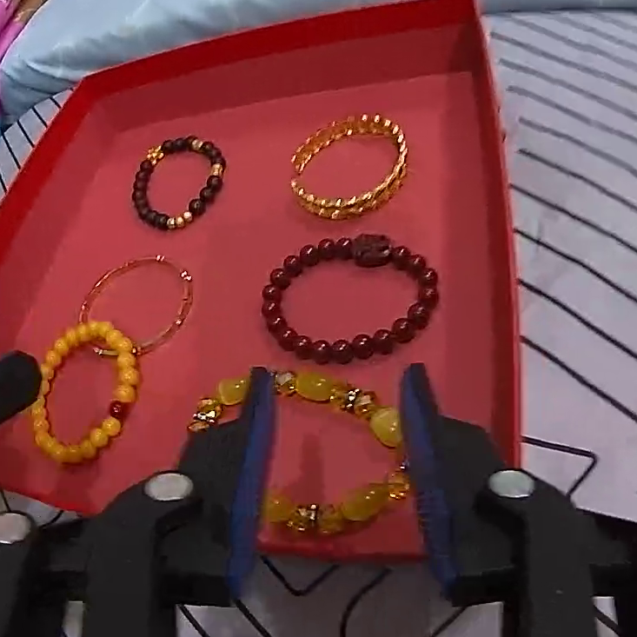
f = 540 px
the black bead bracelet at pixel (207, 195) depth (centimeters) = 25.9
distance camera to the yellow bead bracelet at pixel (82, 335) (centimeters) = 22.2
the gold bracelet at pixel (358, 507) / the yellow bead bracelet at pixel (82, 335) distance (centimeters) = 14.6
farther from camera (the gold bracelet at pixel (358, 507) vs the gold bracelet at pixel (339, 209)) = gold bracelet at pixel (339, 209)
